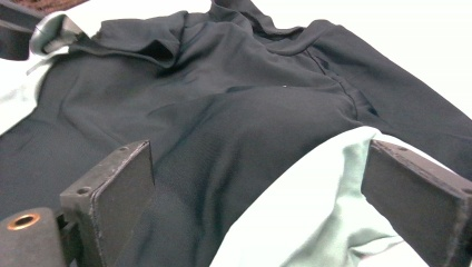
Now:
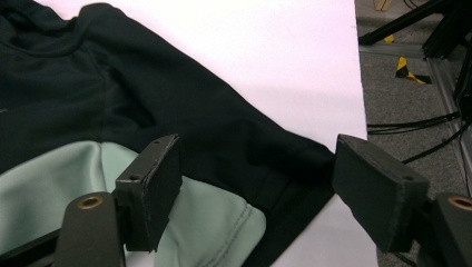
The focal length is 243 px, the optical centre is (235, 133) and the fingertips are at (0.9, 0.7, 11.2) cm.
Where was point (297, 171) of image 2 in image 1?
out of view
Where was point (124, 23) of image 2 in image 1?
[351, 39]
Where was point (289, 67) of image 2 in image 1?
out of view
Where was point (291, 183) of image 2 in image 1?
out of view
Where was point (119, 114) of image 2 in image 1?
[372, 113]
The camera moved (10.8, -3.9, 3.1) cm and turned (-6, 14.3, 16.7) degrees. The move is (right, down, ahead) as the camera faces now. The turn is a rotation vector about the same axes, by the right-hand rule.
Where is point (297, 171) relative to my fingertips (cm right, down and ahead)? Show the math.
In image 1: out of view, so can't triangulate
Depth by eye ~ 12.9 cm
Right of the camera = (x - centre x) * depth / focal length = (297 - 235) * 12.9 / 243 = 3.3 cm
Down from the camera = (y - centre y) * depth / focal length = (171 - 133) * 12.9 / 243 = 2.0 cm
From the fingertips = (right, down, depth) - fingertips = (3.3, 2.0, 12.9) - (0.9, 0.7, 11.2) = (2.4, 1.3, 1.7) cm
Is that point where the fingertips would close? no
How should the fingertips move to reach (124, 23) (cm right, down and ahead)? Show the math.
In image 1: (351, 39)
Lens distortion: small
Corrected for the turn = (351, 39) rotated by (6, -14.3, -16.7) degrees = (254, -4)
Disparity in x = 254 - 124 = 130 px
Pixels from centre = 254 - 235 = 19 px
Depth = (focal length * move right - pixels from centre * move ahead) / disparity = (243 * 10.8 - 19 * 3.1) / 130 = (2624.4 - 58.9) / 130 = 2565.5 / 130 = 19.7 cm
Right of the camera = (x - centre x) * depth / focal length = (124 - 235) * 19.7 / 243 = -9.0 cm
Down from the camera = (y - centre y) * depth / focal length = (23 - 133) * 19.7 / 243 = -8.9 cm
From the fingertips = (right, down, depth) - fingertips = (-9.0, -8.9, 19.7) - (0.9, 0.7, 11.2) = (-9.9, -9.6, 8.5) cm
Is that point where the fingertips would close? no
